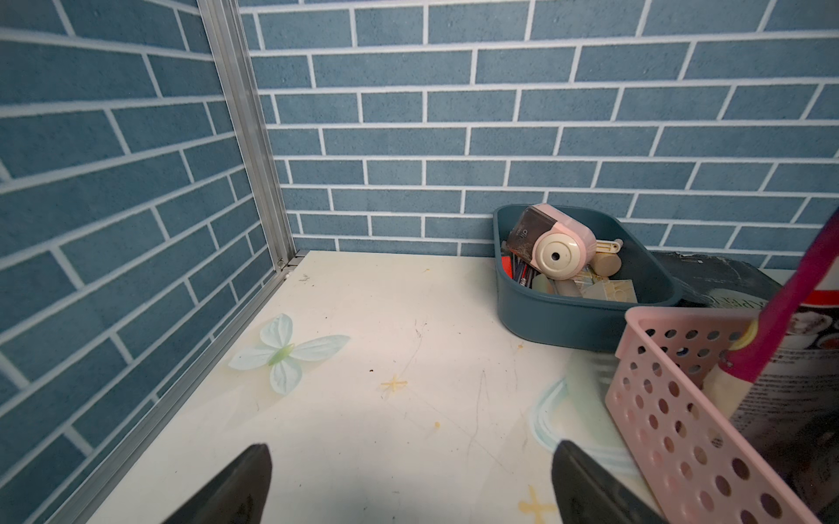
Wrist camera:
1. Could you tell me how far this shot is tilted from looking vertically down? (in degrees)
approx. 61°
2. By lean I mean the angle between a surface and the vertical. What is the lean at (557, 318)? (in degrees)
approx. 6°
